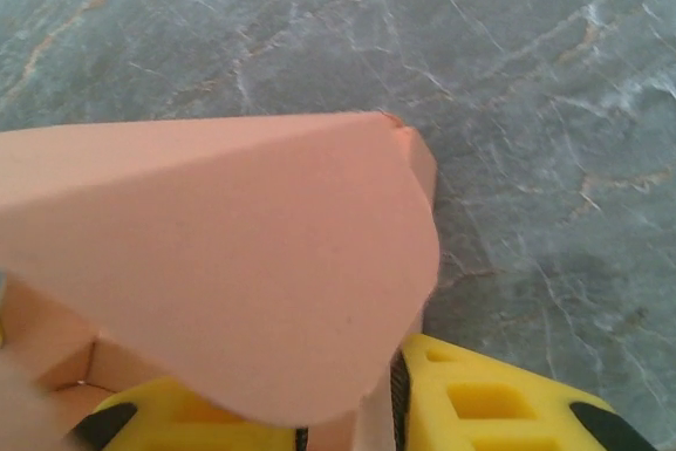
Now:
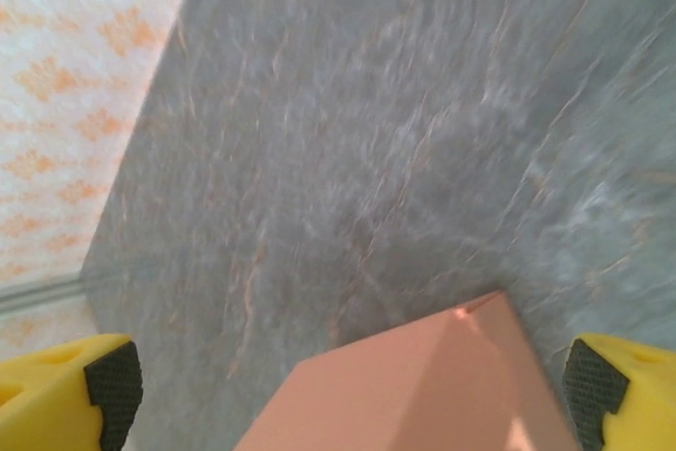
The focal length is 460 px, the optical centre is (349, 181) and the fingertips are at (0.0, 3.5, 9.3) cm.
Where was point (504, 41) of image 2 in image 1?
out of view
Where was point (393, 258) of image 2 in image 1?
[296, 66]
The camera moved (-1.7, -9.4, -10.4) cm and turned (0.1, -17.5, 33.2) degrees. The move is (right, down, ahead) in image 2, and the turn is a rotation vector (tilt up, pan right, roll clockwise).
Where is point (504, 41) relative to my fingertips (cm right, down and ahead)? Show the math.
Match in image 1: out of view, so can't triangulate
Estimated depth ≈ 23.1 cm
Right of the camera = (x - centre x) * depth / focal length = (504 - 349) * 23.1 / 460 = 7.8 cm
Down from the camera = (y - centre y) * depth / focal length = (41 - 181) * 23.1 / 460 = -7.0 cm
From the fingertips = (right, down, depth) - fingertips = (7.8, -7.0, 23.1) - (0.0, 3.5, 9.3) = (7.8, -10.5, 13.8) cm
Between the fingers? no
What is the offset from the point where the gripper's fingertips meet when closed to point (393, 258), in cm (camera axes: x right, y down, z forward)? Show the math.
Match in image 1: (296, 66)
Lens distortion: small
Corrected for the turn = (296, 66) rotated by (-0.1, 17.5, -33.2) degrees = (376, 76)
Disparity in y = 76 - 258 = -182 px
Pixels from centre = 76 - 181 = -105 px
Depth = (focal length * move down - pixels from centre * move ahead) / disparity = (460 * (-9.4) - (-105) * (-10.4)) / (-182) = (-4324 - 1092) / (-182) = -5416 / (-182) = 29.8 cm
Right of the camera = (x - centre x) * depth / focal length = (393 - 349) * 29.8 / 460 = 2.9 cm
Down from the camera = (y - centre y) * depth / focal length = (258 - 181) * 29.8 / 460 = 5.0 cm
From the fingertips = (right, down, depth) - fingertips = (2.9, 5.0, 29.8) - (0.0, 3.5, 9.3) = (2.9, 1.5, 20.5) cm
Between the fingers? no
